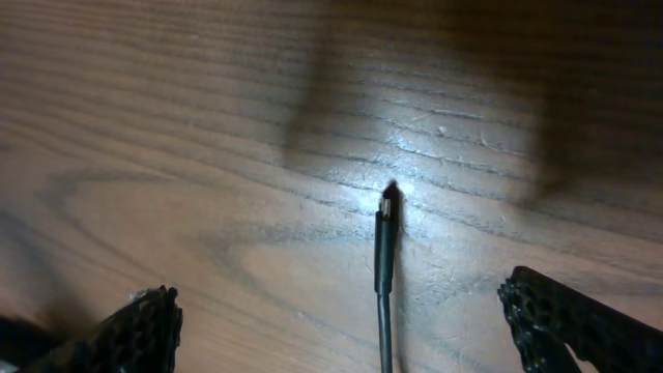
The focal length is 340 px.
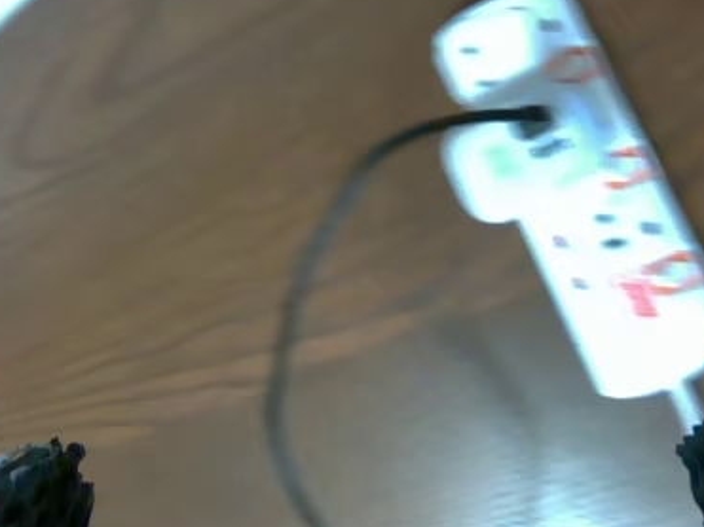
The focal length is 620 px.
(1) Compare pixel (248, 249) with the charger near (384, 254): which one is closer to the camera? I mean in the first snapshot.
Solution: Looking at pixel (248, 249) and the charger near (384, 254), what sits nearer the lens is the charger near (384, 254).
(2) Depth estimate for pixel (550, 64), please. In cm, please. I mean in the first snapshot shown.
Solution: The z-distance from the camera to pixel (550, 64) is 8 cm.
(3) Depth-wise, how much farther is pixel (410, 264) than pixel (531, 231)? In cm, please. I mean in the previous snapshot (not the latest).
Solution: The depth gap between pixel (531, 231) and the farther pixel (410, 264) is 2 cm.
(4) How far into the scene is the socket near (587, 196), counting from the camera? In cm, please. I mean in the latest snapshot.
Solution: Measured from the camera, the socket near (587, 196) is 29 cm away.
